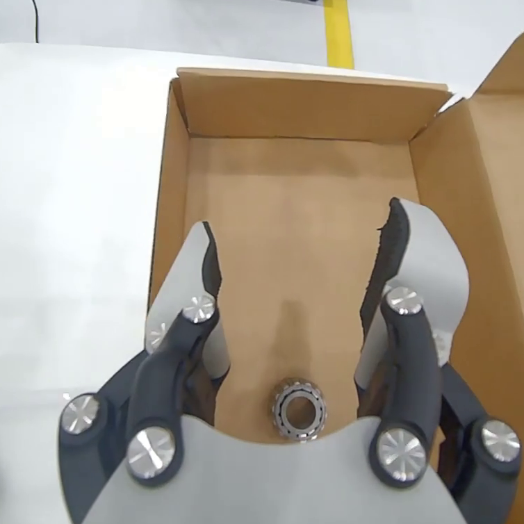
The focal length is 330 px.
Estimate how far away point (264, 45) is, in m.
1.121
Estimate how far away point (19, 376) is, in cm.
21.2
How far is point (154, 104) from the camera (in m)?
0.295
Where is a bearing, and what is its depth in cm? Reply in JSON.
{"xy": [298, 409], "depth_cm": 21.2}
